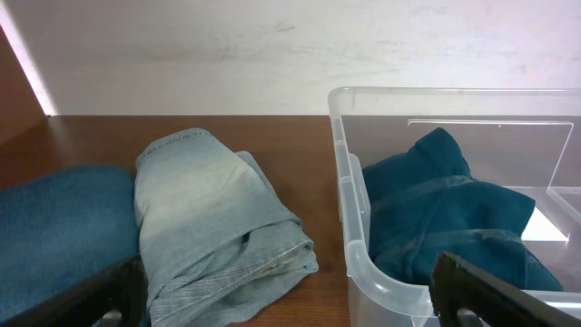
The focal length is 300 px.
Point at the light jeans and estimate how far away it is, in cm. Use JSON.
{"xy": [227, 245], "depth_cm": 26.0}
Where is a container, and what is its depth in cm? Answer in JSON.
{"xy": [521, 153], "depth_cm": 37.1}
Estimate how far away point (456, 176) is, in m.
0.28
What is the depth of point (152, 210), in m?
0.31
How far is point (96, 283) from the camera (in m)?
0.07
